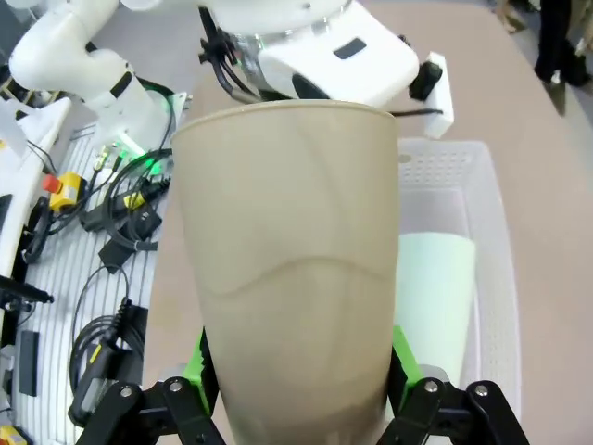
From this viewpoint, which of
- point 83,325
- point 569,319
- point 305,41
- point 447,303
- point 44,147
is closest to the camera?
point 305,41

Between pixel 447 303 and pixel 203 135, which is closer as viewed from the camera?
pixel 203 135

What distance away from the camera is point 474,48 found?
1.502 ft

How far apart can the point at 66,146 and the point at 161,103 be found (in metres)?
0.37

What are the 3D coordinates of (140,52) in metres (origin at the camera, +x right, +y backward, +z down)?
(-1.200, -2.107, -1.388)

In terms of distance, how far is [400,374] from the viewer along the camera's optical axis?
10.5cm

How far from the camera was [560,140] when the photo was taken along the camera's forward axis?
1.194 feet

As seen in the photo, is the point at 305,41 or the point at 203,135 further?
the point at 305,41

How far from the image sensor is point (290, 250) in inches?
3.13

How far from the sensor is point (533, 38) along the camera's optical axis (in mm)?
1510

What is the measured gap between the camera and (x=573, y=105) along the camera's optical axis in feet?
4.18

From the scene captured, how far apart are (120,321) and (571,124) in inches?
77.34

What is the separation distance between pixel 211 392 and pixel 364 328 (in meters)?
0.06

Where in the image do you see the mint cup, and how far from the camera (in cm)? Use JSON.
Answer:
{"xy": [435, 292], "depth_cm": 24.5}

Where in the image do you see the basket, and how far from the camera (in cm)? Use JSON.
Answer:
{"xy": [496, 279], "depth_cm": 27.7}

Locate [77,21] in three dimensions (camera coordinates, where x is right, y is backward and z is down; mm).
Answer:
(-356, -379, -344)

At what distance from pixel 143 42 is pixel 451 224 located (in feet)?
9.06

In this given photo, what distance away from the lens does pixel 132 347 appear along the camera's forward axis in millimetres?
500

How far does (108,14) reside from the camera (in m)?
0.44
